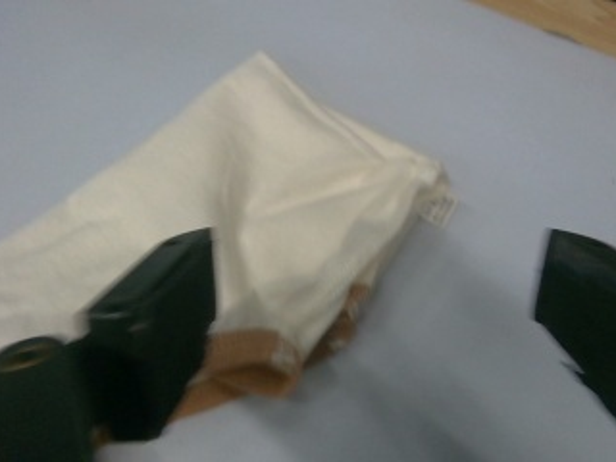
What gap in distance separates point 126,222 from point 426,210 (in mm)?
139

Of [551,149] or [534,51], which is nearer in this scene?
[551,149]

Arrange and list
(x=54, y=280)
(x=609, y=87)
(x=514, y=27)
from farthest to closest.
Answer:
1. (x=514, y=27)
2. (x=609, y=87)
3. (x=54, y=280)

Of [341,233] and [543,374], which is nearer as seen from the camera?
[543,374]

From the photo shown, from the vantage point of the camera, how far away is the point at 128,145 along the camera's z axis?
22.4 centimetres

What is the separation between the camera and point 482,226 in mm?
186

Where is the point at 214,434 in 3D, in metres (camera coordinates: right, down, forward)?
(-0.033, 0.072, 0.149)

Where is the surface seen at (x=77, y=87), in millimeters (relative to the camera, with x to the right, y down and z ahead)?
(-133, -83, 250)

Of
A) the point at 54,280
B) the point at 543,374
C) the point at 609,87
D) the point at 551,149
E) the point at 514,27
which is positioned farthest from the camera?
the point at 514,27

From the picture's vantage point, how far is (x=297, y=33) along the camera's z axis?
0.266 m

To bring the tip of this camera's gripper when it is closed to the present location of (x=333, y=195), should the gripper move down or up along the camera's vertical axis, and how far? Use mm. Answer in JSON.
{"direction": "up", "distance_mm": 23}

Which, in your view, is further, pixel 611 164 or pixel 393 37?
pixel 393 37

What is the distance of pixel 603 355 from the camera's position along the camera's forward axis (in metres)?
0.071

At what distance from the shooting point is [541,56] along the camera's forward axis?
0.245 metres

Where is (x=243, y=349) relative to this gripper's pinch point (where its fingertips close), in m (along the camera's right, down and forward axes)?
(-0.039, 0.036, 0.040)

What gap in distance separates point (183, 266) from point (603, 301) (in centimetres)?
7.7

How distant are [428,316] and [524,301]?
0.134 feet

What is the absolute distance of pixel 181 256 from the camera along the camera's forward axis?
0.083 meters

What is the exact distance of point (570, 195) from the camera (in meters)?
0.192

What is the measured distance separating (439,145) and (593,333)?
0.154 m

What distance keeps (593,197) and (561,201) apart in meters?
0.016

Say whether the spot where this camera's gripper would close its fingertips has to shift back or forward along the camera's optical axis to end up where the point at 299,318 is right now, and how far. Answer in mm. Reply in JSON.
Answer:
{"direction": "forward", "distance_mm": 57}

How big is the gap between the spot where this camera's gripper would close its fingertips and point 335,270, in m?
0.068

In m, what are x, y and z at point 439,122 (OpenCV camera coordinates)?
(0.071, -0.058, 0.220)

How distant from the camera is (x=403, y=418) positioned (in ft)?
0.484

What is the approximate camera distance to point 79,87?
25.0 centimetres

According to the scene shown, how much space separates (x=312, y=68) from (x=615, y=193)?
0.174 meters
